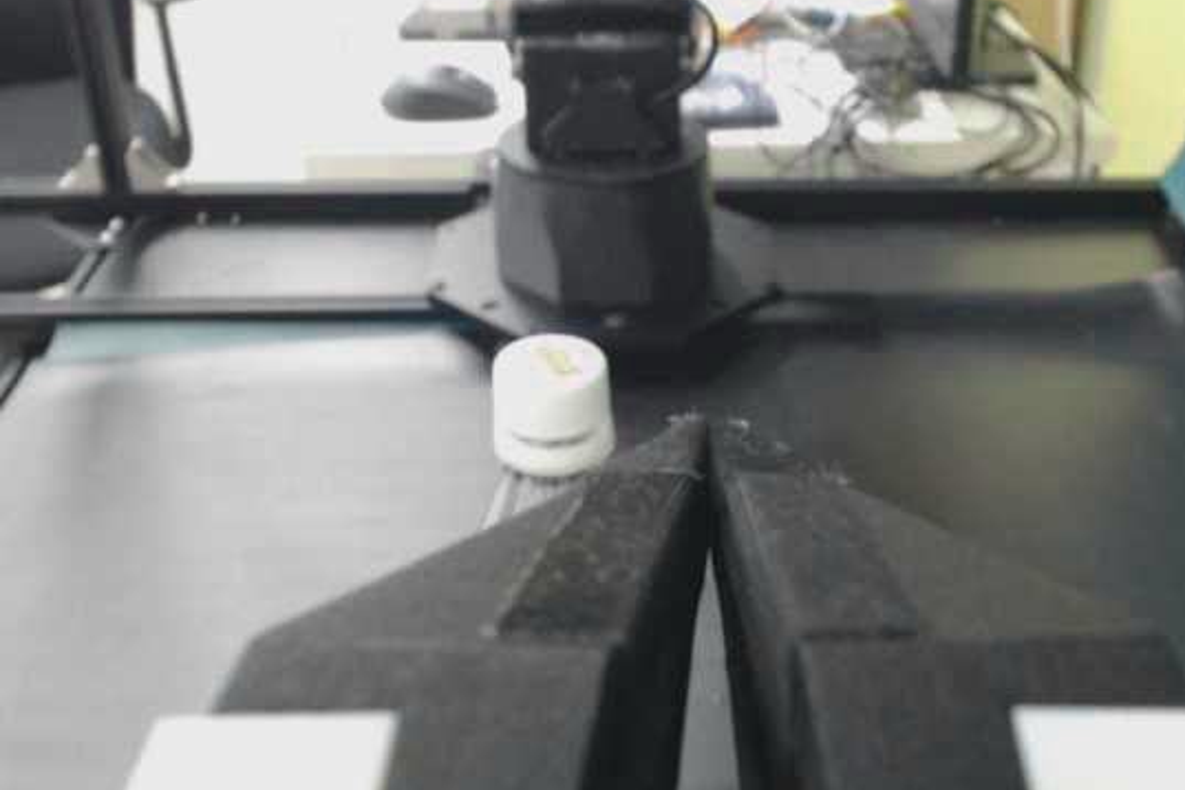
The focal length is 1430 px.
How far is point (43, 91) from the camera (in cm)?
149.5
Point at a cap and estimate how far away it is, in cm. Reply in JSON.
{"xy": [550, 396], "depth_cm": 37.4}
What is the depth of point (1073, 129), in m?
1.166
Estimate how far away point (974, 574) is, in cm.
10.1
